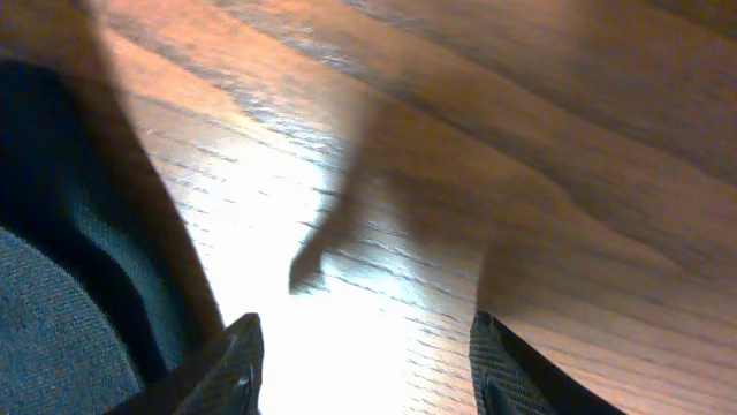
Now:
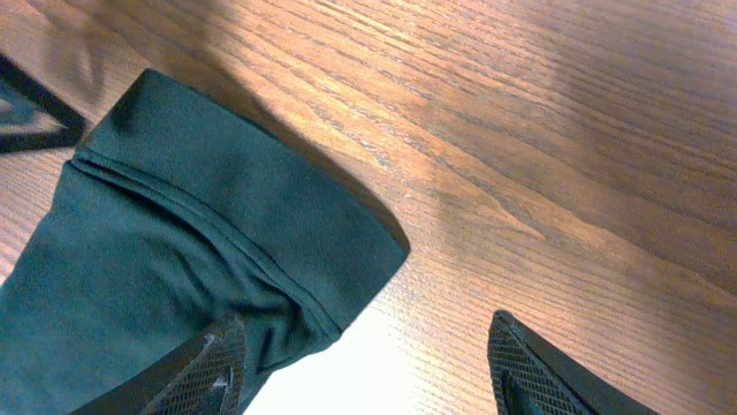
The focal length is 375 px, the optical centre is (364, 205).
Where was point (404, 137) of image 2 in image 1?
[302, 36]
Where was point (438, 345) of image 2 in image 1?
out of view
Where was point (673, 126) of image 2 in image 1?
out of view
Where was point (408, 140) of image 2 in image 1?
[312, 42]
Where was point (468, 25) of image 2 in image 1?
out of view
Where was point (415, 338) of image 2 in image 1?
out of view
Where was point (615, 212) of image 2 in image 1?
out of view
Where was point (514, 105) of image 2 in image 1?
out of view
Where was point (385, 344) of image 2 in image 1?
out of view
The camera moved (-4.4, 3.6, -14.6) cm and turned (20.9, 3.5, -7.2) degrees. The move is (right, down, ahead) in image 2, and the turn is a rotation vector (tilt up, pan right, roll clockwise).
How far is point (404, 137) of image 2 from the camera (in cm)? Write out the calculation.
Same point in image 1: (302, 36)
Lens distortion: small
Corrected for the turn = (302, 36) rotated by (-20.9, -3.5, 7.2) degrees = (297, 175)
Parallax in x = 297 - 404 = -107 px
Pixels from centre = 297 - 364 = -67 px
Depth = (focal length * move right - pixels from centre * move ahead) / parallax = (375 * (-4.4) - (-67) * (-14.6)) / (-107) = (-1650 - 978.2) / (-107) = -2628.2 / (-107) = 24.6 cm
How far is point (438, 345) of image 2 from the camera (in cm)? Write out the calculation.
Same point in image 1: out of view, so can't triangulate
Depth ≈ 23.0 cm
